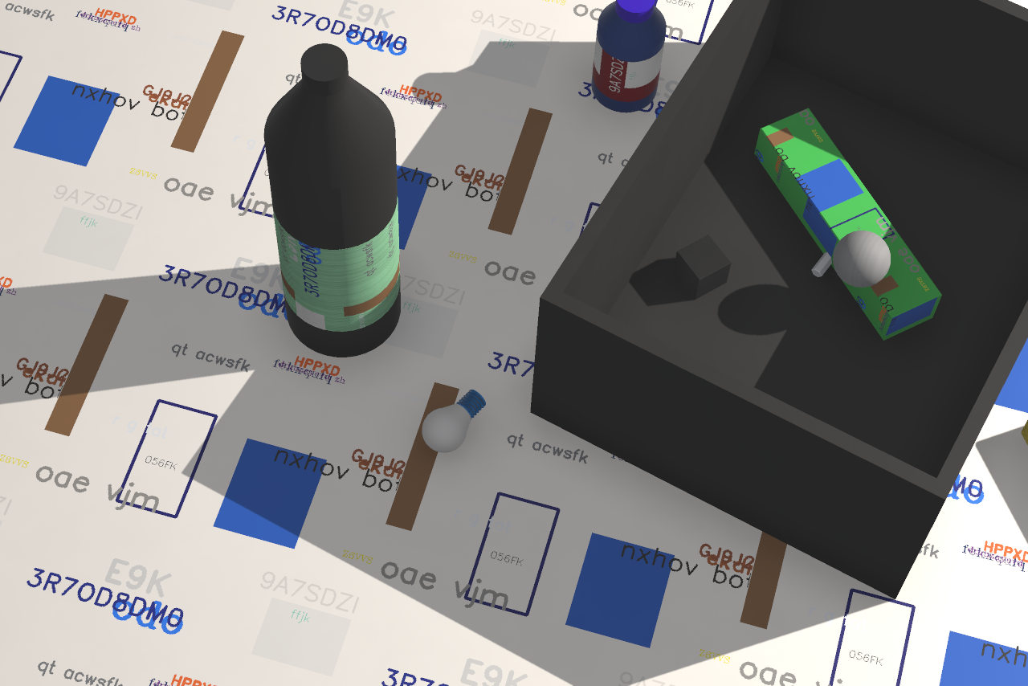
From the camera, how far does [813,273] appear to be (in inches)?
63.78

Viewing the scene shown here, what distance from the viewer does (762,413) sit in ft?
4.526

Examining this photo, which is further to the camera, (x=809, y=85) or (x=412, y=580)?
(x=809, y=85)

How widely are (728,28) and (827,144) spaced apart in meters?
0.161

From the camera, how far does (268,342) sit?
158.1 centimetres

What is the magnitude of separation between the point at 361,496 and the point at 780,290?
1.197 feet

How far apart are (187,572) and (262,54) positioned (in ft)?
1.510

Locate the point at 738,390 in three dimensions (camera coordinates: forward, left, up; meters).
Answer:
(1.380, -0.149, -0.032)

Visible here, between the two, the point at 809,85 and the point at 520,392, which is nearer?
the point at 520,392

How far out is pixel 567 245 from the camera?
163.1cm

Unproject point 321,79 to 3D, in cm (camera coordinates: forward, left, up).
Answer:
(132.0, 12.2, 16.7)

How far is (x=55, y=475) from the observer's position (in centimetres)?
152.1

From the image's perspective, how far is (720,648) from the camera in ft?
4.831

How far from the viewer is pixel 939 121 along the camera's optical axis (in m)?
1.680

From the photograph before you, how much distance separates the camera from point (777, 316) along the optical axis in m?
1.603

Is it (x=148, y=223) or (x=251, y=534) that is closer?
(x=251, y=534)

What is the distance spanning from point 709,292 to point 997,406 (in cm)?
23.4

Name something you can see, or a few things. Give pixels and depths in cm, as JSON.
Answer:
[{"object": "ball", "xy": [862, 259], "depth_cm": 154.2}]
